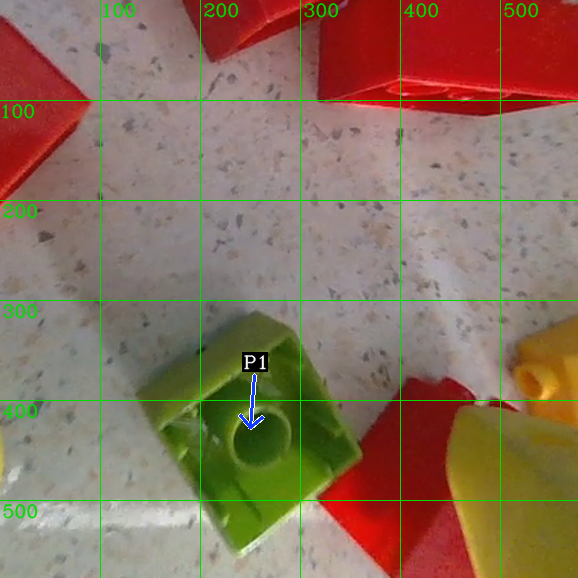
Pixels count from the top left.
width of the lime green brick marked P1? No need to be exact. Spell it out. Thirty-one millimetres.
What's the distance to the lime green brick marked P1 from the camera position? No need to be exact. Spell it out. One hundred eighteen millimetres.
